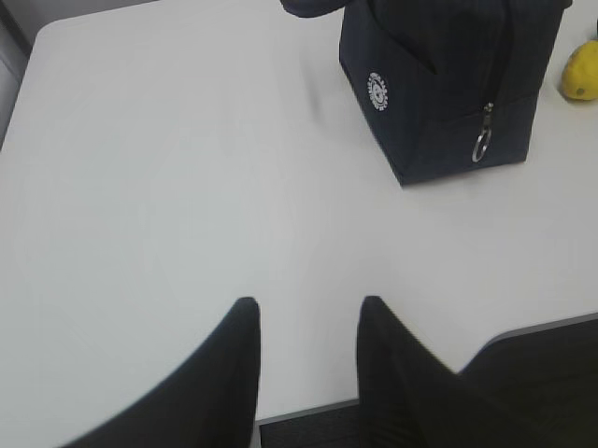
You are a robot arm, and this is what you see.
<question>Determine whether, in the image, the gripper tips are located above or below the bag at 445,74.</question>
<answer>below</answer>
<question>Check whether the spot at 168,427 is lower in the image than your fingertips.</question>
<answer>yes</answer>
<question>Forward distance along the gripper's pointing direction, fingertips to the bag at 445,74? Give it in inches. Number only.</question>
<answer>9.6</answer>
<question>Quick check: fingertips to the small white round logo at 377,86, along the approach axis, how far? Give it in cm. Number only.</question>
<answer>32.5</answer>
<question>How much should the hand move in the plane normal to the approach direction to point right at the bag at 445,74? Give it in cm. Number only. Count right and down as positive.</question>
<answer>(10.0, -4.7)</answer>
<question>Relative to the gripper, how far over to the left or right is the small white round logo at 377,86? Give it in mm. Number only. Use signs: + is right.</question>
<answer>65</answer>
